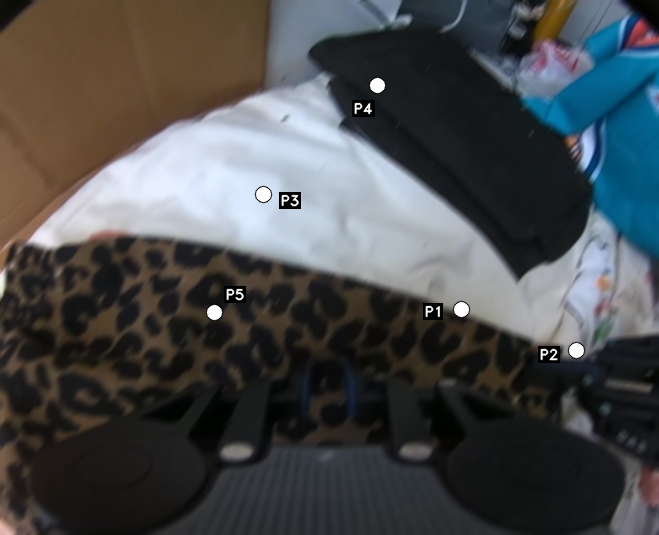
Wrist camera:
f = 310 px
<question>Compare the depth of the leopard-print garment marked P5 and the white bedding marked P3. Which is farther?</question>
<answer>white bedding</answer>
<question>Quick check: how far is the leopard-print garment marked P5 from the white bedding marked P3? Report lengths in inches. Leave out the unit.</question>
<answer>3.6</answer>
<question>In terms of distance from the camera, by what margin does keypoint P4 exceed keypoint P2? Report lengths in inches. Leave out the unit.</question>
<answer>1.2</answer>
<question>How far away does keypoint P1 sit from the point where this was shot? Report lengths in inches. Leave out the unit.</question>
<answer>7.4</answer>
